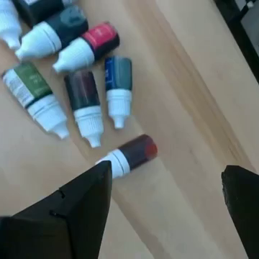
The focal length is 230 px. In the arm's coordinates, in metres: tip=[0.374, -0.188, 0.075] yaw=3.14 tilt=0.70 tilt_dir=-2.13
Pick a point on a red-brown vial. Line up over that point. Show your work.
Red-brown vial: pixel (131, 154)
Where the gripper would land: (127, 177)
Error right in the picture ≈ -0.003 m
Error up in the picture ≈ 0.014 m
Picture right, in the arm's axes = (cos(yaw), sin(yaw)) = (cos(3.14), sin(3.14)) = (-1.000, 0.002)
Picture up, in the arm's axes = (-sin(yaw), cos(yaw)) = (-0.002, -1.000)
Move = error right · picture right + error up · picture up = -0.003 · (-1.000, 0.002) + 0.014 · (-0.002, -1.000) = (0.003, -0.014) m
Goal = tip + move = (0.374, -0.188) + (0.003, -0.014) = (0.377, -0.202) m
Length of the move = √(0.003² + (-0.014)²) = 0.014 m
Lined up before the move (within 0.02 m)? 0.014 < 0.02, so yes
